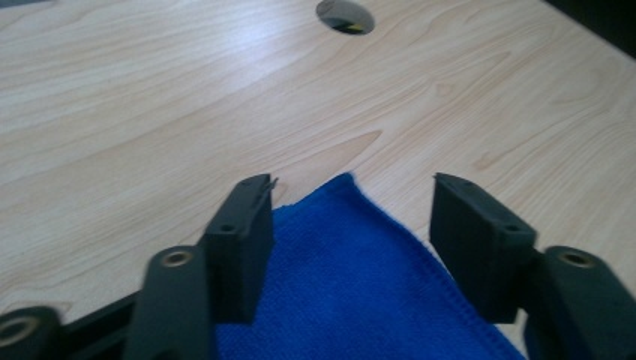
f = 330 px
### Estimate how far from the lens the surface at column 174, row 78 is. Answer in centimetres.
19.0cm.

### Camera distance of the surface at column 338, row 110? Answer in centimetres.
20.4cm.

### I need to know: is the surface at column 215, row 83 over 10cm from the camera? Reply YES or NO.
YES.

### How far does the surface at column 491, row 81 lie from the point of view of this shot? Answer in centimetres.
25.5cm.

### Is the distance from the camera to the surface at column 374, row 65 greater than the distance to the surface at column 98, row 36? Reply YES or NO.
YES.

### camera to the surface at column 389, row 35 distance pls
Answer in centimetres.
26.1cm.

### What's the length of the vector from the surface at column 491, row 81 to the surface at column 374, row 65? Answer in centimetres.
9.8cm.

